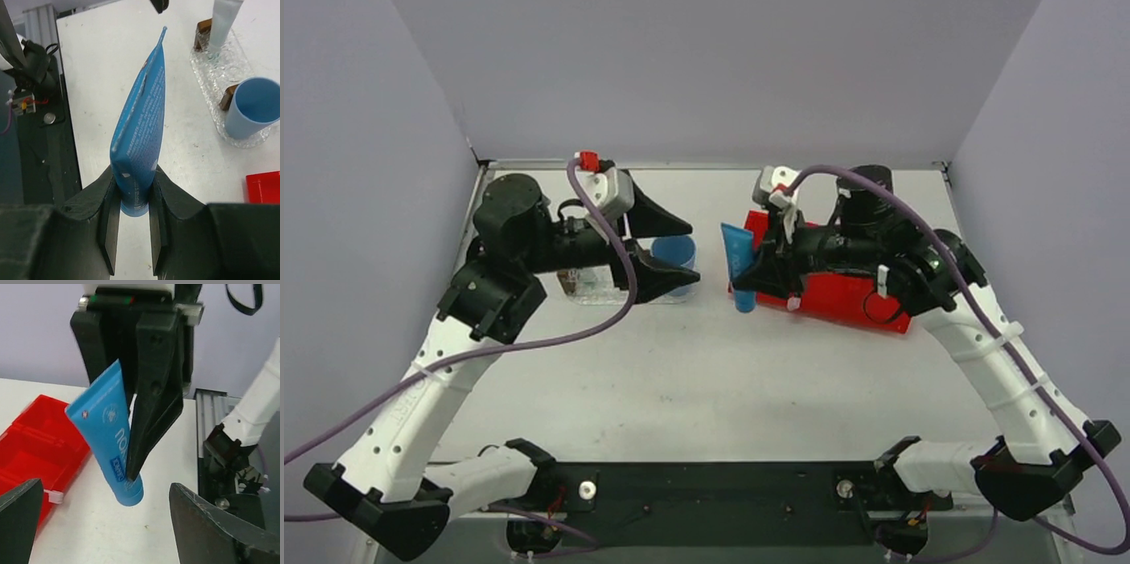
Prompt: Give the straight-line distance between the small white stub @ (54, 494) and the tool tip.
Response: Roughly 423 millimetres.

